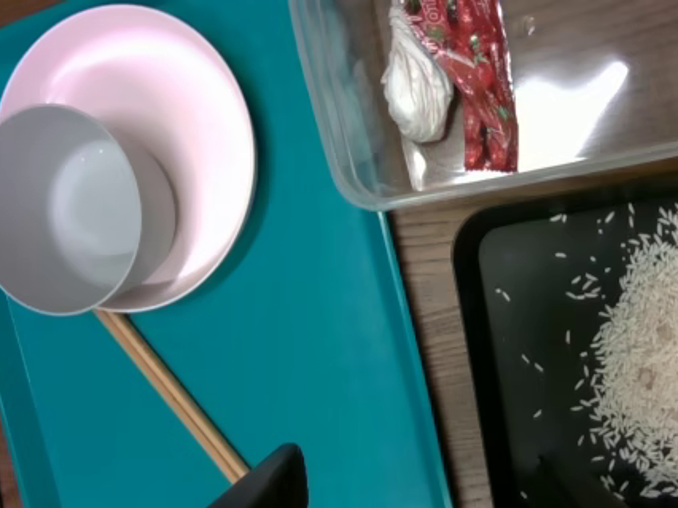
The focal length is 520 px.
Q: Which one, up or down in the camera frame, makes the tool point straight at the red wrapper at (448, 34)?
A: up
Q: State the gripper-frame displacement from the fingertips to the white plate at (123, 64). Round it. Spell it out.
A: nineteen centimetres to the left / six centimetres up / twenty-eight centimetres forward
Q: In image terms, is the chopstick at (115, 320) left of the end effector?
A: yes
